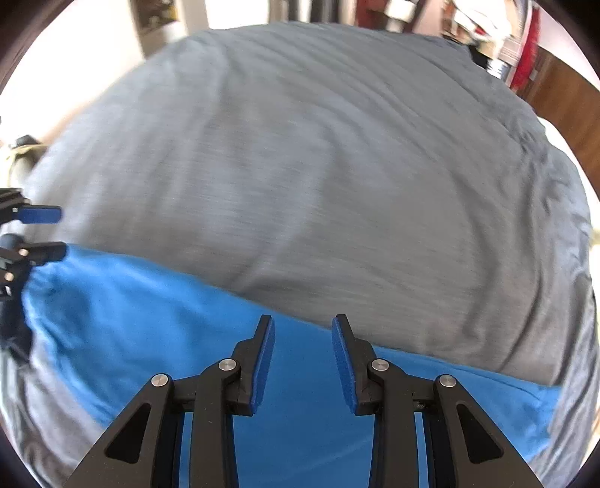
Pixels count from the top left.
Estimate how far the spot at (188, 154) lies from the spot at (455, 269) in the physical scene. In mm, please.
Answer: 326
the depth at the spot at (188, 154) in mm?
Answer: 245
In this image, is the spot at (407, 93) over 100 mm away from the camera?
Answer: yes
